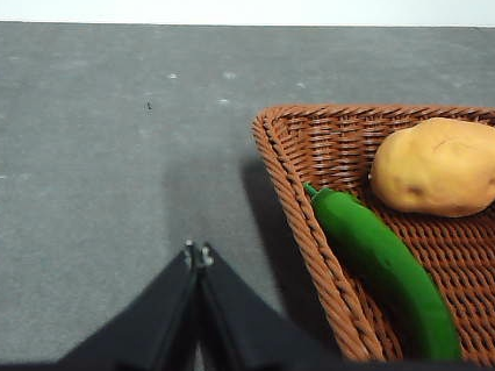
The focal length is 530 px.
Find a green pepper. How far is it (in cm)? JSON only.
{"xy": [387, 270], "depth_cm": 27.4}
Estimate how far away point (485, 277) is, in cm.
30.9
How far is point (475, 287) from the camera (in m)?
0.30
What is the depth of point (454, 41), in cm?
75.1
